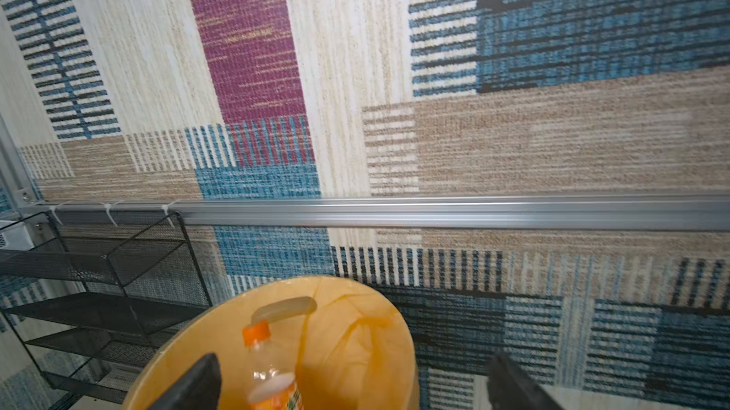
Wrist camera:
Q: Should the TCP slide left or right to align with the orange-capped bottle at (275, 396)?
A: left
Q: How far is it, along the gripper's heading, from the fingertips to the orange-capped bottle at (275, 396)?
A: 17.3 cm
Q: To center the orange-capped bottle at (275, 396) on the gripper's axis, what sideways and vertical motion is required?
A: 9.5 cm to the left and 28.1 cm down
